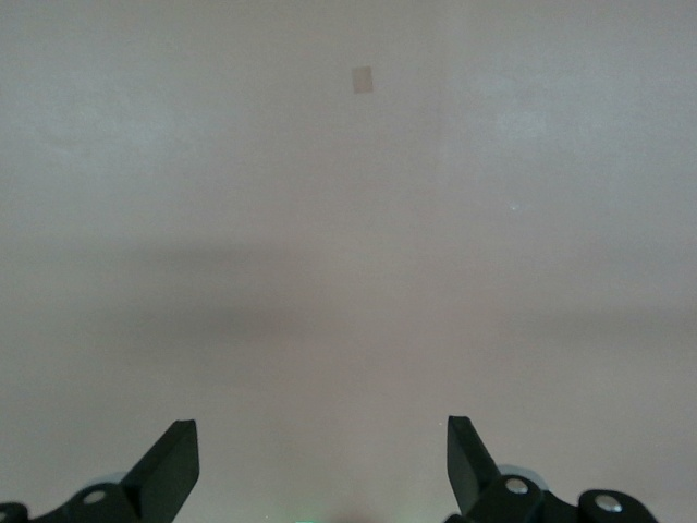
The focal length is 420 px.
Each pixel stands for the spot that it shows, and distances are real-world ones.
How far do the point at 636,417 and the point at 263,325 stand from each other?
54.1cm

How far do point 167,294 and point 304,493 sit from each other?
361 mm

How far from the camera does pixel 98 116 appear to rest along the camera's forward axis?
52.7 centimetres

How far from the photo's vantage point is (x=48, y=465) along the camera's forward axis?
0.642m

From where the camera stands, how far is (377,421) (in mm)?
607

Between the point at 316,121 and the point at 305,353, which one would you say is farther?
the point at 305,353

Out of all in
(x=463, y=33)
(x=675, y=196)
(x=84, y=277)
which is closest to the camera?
(x=463, y=33)

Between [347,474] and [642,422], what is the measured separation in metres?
0.428

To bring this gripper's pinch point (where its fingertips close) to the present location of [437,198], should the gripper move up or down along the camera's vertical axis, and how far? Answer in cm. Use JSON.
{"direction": "up", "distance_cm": 14.8}

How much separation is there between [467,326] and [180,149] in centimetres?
44.1

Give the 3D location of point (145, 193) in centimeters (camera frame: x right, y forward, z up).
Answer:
(-26.9, 54.7, 9.5)

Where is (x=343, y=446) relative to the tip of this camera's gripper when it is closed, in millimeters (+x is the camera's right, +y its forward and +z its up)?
(-2, 453, -202)

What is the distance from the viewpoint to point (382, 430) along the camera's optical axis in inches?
24.01

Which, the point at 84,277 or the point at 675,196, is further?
the point at 84,277

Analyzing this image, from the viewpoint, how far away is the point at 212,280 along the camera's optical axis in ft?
1.868

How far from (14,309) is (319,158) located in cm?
47.9

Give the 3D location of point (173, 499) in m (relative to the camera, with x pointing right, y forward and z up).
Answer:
(-0.055, 0.130, -0.073)

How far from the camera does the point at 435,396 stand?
595 millimetres

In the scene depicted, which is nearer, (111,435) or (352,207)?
(352,207)

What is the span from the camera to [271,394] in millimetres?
603

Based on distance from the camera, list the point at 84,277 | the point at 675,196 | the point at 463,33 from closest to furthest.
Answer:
the point at 463,33 → the point at 675,196 → the point at 84,277

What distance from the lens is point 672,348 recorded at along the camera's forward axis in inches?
22.34

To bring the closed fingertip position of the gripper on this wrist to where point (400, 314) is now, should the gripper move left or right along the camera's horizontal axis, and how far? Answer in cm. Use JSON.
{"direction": "right", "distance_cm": 7.6}

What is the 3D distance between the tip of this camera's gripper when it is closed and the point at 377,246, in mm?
399

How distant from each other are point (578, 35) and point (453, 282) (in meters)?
0.327

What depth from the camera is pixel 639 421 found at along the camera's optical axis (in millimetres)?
592

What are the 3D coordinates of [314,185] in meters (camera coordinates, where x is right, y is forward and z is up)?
(-0.048, 0.537, 0.102)
